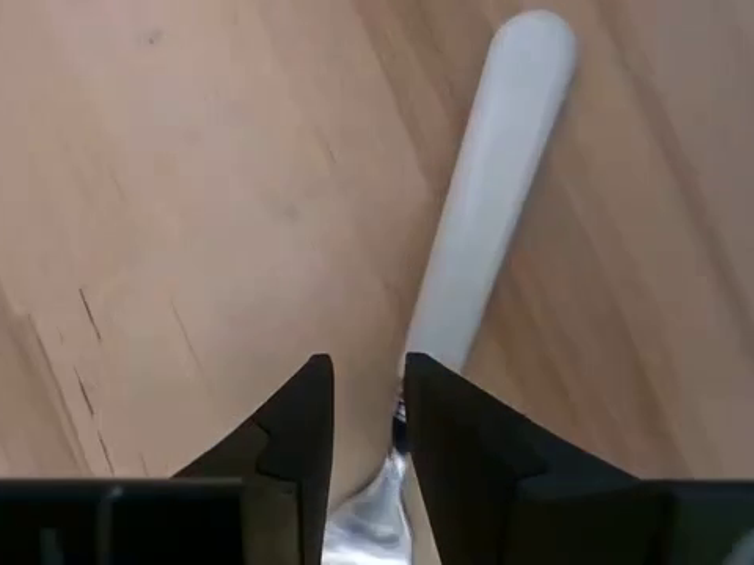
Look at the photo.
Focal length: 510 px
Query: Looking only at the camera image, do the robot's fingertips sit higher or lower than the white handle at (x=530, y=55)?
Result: lower
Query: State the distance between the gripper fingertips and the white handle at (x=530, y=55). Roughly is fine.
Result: about 8cm
